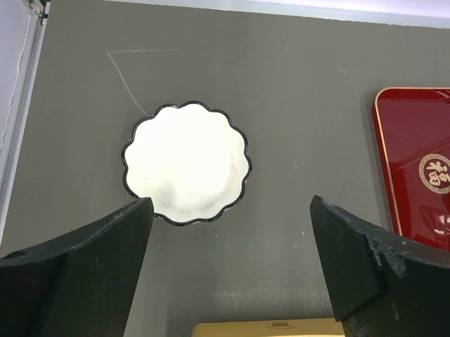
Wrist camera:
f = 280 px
[request] Is it true that the part of the red tray at (411, 116) is anywhere but the right half of the image?
[reply] No.
[request] If only the left half of the picture were kept, would the part of the red tray at (411, 116) be cropped out?
[reply] Yes.
